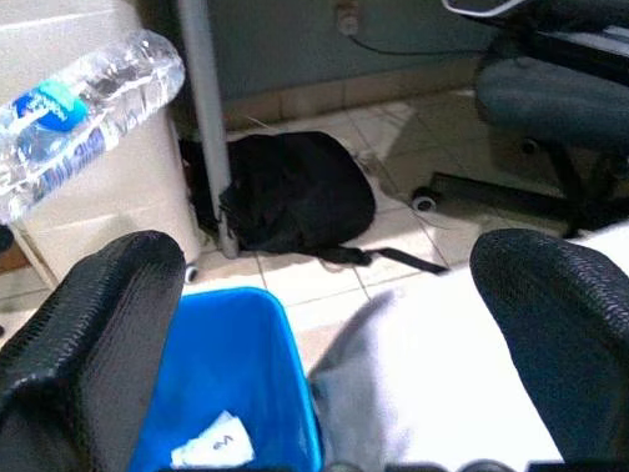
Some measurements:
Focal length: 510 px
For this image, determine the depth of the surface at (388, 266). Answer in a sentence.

The z-distance from the camera to the surface at (388, 266) is 106.5cm.

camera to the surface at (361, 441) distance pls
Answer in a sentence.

Looking through the camera, the surface at (361, 441) is about 39.9cm away.

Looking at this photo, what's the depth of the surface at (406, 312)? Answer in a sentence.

The range from the camera to the surface at (406, 312) is 44.4cm.

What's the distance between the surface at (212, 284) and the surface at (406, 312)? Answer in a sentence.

The actual distance between the surface at (212, 284) and the surface at (406, 312) is close to 67.6cm.

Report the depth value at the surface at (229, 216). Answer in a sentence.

The estimated depth of the surface at (229, 216) from the camera is 99.6cm.

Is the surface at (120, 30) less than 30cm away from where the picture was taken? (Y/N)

N

